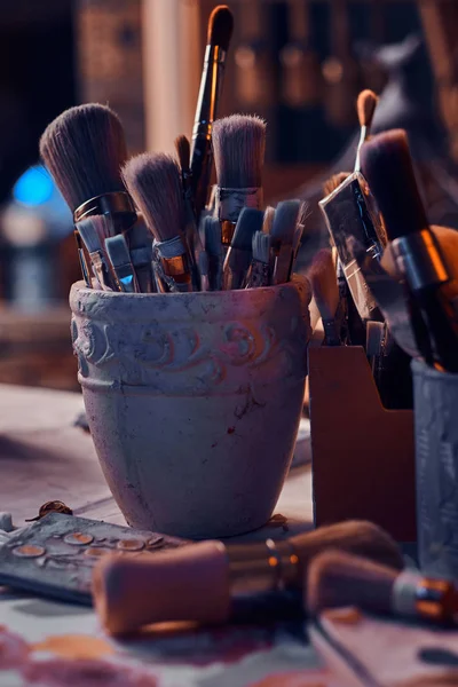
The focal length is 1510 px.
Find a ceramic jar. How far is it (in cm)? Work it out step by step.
Pixel: (194, 401)
Endpoints: (182, 293), (207, 536)
Size in the image = √((207 − 182)² + (536 − 293)²) = 244 px
Real size ≈ 13.4 cm
Distance = focal length × real size ÷ size in the image = 1510 × 13.4 ÷ 244 = 82.9 cm
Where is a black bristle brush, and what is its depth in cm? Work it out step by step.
Pixel: (210, 101)
Endpoints: (196, 215), (221, 5)
Size in the image = √((221 − 196)² + (215 − 5)²) = 211 px
Real size ≈ 12.7 cm
Distance = focal length × real size ÷ size in the image = 1510 × 12.7 ÷ 211 = 90.9 cm
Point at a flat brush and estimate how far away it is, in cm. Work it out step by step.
Pixel: (219, 576)
Endpoints: (95, 603), (391, 539)
Size in the image = √((391 − 95)² + (603 − 539)²) = 303 px
Real size ≈ 14.2 cm
Distance = focal length × real size ÷ size in the image = 1510 × 14.2 ÷ 303 = 70.8 cm
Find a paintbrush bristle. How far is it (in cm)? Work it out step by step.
Pixel: (394, 182)
Endpoints: (380, 134), (408, 234)
Size in the image = √((408 − 380)² + (234 − 134)²) = 104 px
Real size ≈ 5.0 cm
Distance = focal length × real size ÷ size in the image = 1510 × 5.0 ÷ 104 = 72.6 cm
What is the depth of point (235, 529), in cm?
85.8
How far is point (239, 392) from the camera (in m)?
0.825
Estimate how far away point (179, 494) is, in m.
0.842
